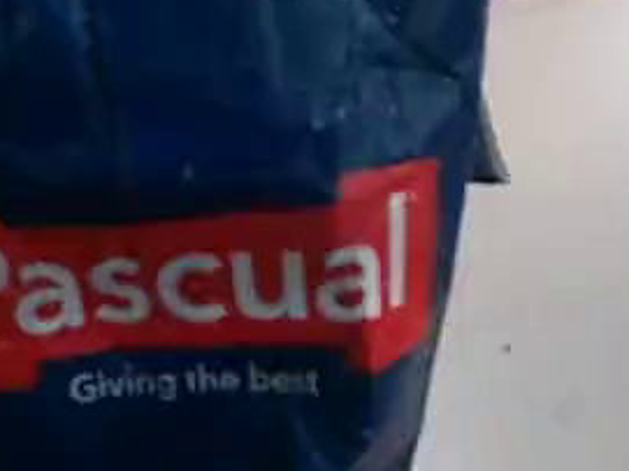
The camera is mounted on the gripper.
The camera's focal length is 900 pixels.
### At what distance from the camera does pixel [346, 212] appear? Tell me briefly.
Relative to the camera, pixel [346, 212] sits at a depth of 73 mm.

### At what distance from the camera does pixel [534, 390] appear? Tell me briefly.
Relative to the camera, pixel [534, 390] sits at a depth of 323 mm.

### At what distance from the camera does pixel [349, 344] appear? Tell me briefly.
Relative to the camera, pixel [349, 344] sits at a depth of 77 mm.

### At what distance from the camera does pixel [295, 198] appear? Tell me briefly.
Relative to the camera, pixel [295, 198] sits at a depth of 71 mm.

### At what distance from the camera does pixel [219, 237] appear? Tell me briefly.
Relative to the camera, pixel [219, 237] sits at a depth of 73 mm.

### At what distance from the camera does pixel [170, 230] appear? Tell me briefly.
Relative to the camera, pixel [170, 230] sits at a depth of 73 mm.

